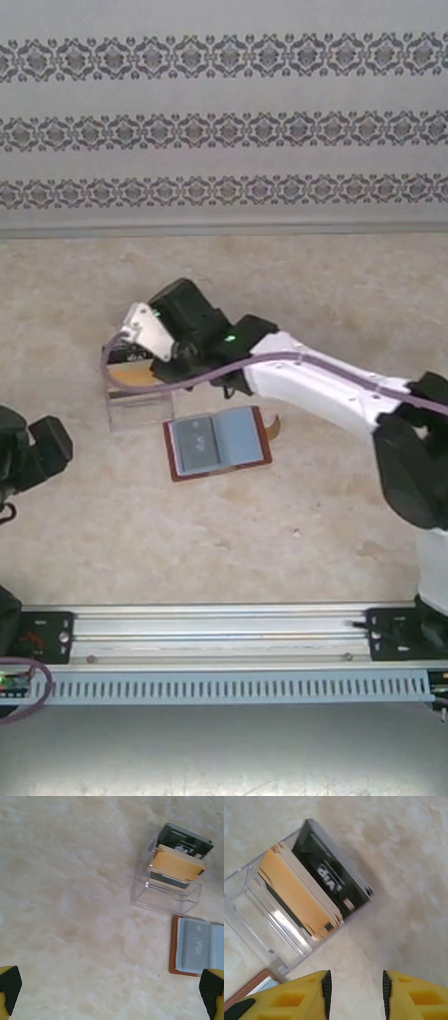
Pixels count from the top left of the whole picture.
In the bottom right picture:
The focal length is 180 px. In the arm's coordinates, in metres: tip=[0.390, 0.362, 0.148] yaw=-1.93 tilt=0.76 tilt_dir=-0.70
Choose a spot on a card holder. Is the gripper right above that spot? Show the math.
Card holder: at (251, 989)
Where the gripper would land: (321, 967)
Offset right in the picture ≈ -0.072 m
Offset up in the picture ≈ -0.021 m
Picture right, in the arm's axes = (cos(yaw), sin(yaw)) = (cos(-1.93), sin(-1.93)) = (-0.352, -0.936)
Picture up, in the arm's axes = (-sin(yaw), cos(yaw)) = (0.936, -0.352)
Move = offset right × picture right + offset up × picture up = -0.072 × (-0.352, -0.936) + (-0.021) × (0.936, -0.352) = (0.006, 0.075) m
New position = tip + move = (0.390, 0.362) + (0.006, 0.075) = (0.396, 0.437) m
Distance to move = √(0.006² + 0.075²) = 0.075 m
Lined up (within 0.02 m)? 0.075 ≥ 0.02, so no
